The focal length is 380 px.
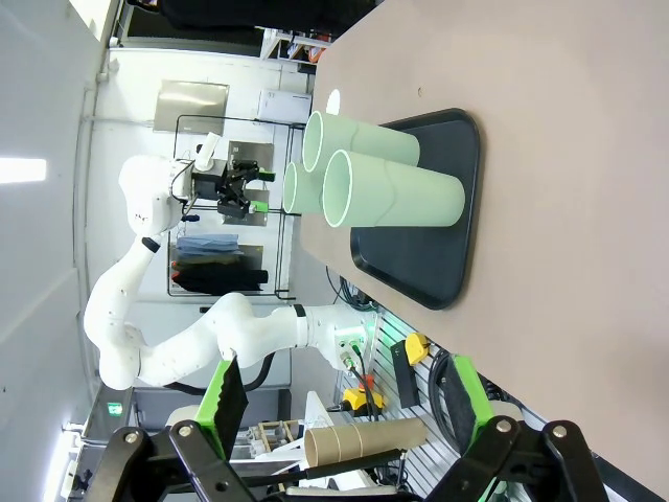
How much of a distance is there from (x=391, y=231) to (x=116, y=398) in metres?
4.809

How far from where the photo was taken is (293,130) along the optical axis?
13.807ft

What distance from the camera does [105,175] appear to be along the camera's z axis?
3632 millimetres

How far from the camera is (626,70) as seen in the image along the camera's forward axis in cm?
22.5

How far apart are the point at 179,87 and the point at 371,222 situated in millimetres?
4239

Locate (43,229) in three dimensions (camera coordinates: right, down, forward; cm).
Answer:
(-259.3, -29.8, 263.0)

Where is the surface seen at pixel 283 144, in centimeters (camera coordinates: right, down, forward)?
(-61.7, -136.7, 421.2)

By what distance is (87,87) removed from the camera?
3093mm

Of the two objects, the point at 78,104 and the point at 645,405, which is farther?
the point at 78,104

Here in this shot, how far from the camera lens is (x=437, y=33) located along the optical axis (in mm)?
485

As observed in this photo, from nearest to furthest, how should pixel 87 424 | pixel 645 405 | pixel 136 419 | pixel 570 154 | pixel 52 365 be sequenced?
pixel 645 405, pixel 570 154, pixel 52 365, pixel 87 424, pixel 136 419

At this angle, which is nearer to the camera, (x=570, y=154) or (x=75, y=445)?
(x=570, y=154)

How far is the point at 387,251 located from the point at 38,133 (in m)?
3.149

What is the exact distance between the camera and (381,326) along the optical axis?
0.942 m

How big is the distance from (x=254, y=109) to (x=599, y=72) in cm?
426.9

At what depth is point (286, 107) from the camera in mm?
3951

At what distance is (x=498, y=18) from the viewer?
36.6 centimetres

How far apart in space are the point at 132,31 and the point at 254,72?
5.339 feet

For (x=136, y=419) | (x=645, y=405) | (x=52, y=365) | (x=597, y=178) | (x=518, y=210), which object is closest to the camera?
(x=645, y=405)

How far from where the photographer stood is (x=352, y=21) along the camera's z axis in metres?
2.146

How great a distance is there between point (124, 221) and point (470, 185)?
4254 millimetres

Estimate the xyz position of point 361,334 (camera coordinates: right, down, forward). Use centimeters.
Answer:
(6.2, 18.4, 97.5)

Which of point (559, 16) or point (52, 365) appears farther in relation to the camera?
point (52, 365)
